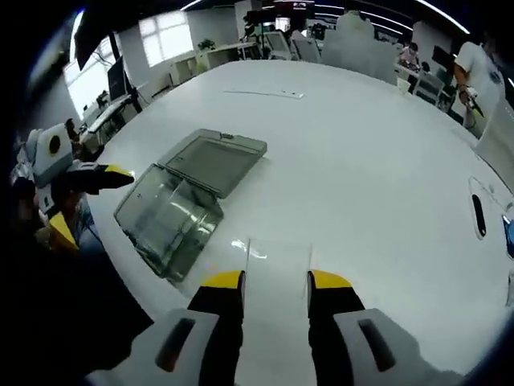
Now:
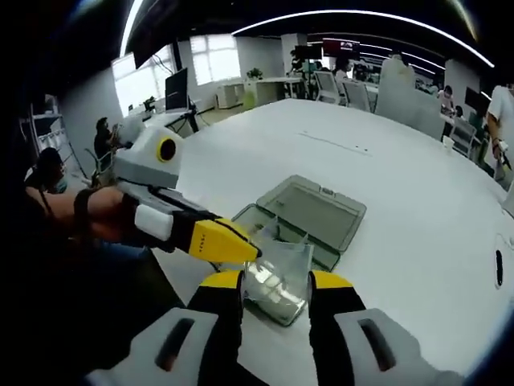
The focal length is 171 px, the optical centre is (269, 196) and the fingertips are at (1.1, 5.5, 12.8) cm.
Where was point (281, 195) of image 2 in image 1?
[184, 151]
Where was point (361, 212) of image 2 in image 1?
[258, 150]
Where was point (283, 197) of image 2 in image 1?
[186, 152]
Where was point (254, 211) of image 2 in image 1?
[155, 171]
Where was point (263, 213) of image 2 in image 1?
[163, 171]
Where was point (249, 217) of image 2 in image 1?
[151, 177]
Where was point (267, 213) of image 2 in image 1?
[166, 170]
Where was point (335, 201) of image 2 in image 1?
[235, 144]
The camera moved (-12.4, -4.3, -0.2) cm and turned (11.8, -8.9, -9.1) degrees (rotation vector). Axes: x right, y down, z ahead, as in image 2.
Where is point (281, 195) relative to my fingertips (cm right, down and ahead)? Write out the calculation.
Match in image 1: (184, 151)
Lens distortion: too large to triangulate
Depth by eye ≈ 31.6 cm
Right of the camera = (x - centre x) * depth / focal length = (281 - 269) * 31.6 / 171 = 2.2 cm
Down from the camera = (y - centre y) * depth / focal length = (195 - 196) * 31.6 / 171 = -0.2 cm
Offset = (right, down, depth) - fingertips = (2.2, -0.2, 31.6) - (1.1, 5.5, 12.8) = (1.1, -5.7, 18.8) cm
Between the fingers? no
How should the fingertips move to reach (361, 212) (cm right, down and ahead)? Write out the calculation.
Match in image 1: (258, 150)
Lens distortion: too large to triangulate
Depth by eye ≈ 26.5 cm
Right of the camera ≈ 15.8 cm
Down from the camera ≈ 2.8 cm
Offset = (right, down, depth) - fingertips = (15.8, 2.8, 26.5) - (1.1, 5.5, 12.8) = (14.7, -2.7, 13.7) cm
Between the fingers? no
